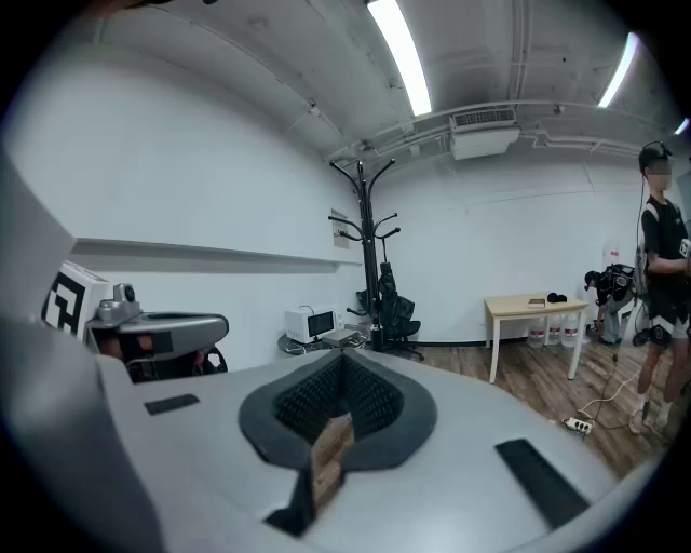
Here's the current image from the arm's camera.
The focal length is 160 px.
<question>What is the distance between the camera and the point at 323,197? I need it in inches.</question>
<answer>81.3</answer>
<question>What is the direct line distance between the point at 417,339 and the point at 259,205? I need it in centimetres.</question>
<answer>282.6</answer>
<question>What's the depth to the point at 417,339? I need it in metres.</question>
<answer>2.452</answer>
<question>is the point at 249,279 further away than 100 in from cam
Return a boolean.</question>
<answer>false</answer>
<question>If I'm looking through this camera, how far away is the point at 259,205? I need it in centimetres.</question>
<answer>124.2</answer>
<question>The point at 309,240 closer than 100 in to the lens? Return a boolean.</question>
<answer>true</answer>
